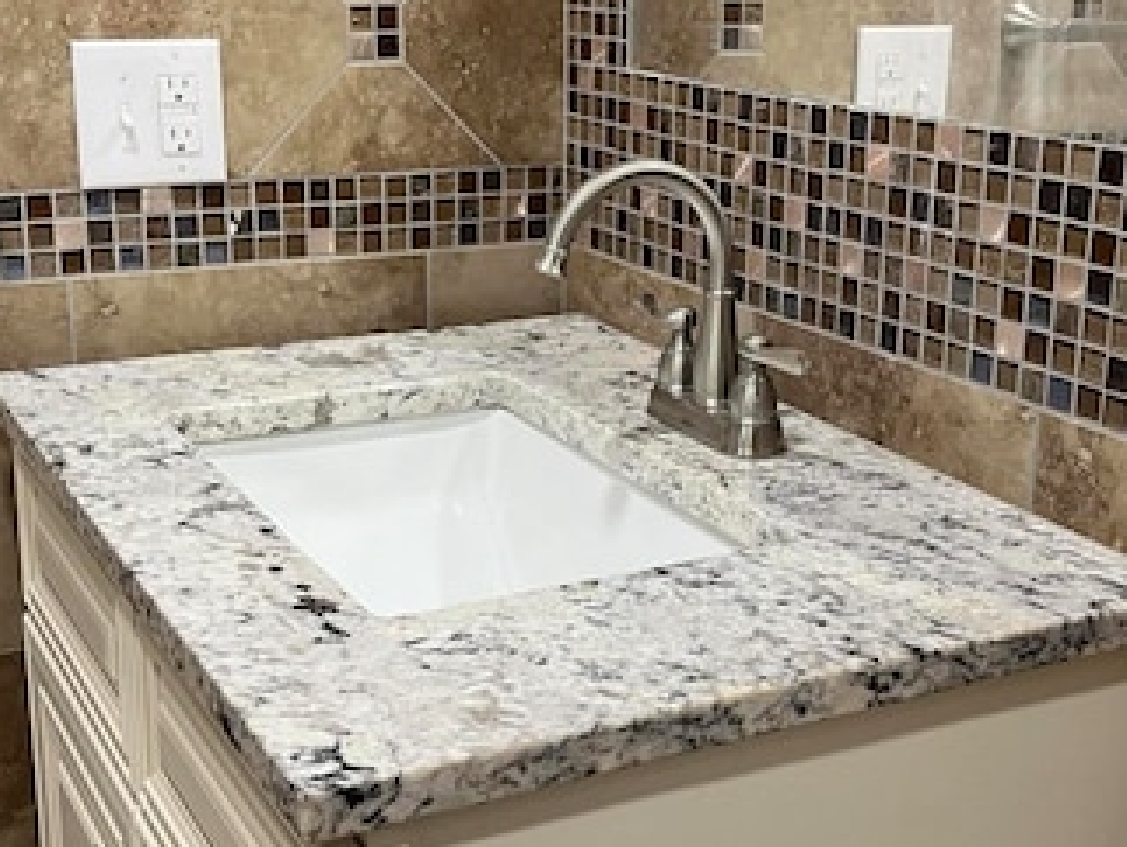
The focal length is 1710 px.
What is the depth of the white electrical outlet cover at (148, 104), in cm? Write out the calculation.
Edges: (74, 114), (226, 114)
Actual size ≈ 13.1 cm
Apparent size = 226 − 74 = 152 px
Distance from the camera = focal length × actual size / apparent size = 1710 × 13.1 / 152 = 147.4 cm
